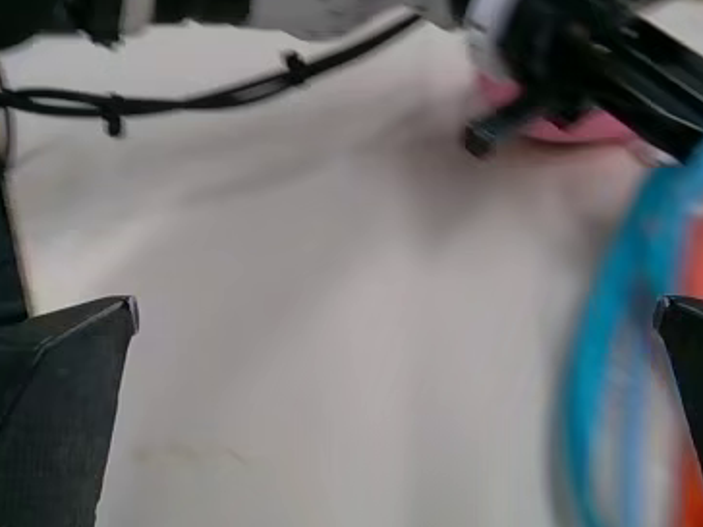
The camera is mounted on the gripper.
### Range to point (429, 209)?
The depth is 33.9 cm.

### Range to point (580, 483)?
The depth is 22.3 cm.

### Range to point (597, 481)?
The depth is 22.5 cm.

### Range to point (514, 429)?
The depth is 24.2 cm.

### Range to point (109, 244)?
The depth is 33.0 cm.

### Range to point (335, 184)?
The depth is 35.8 cm.

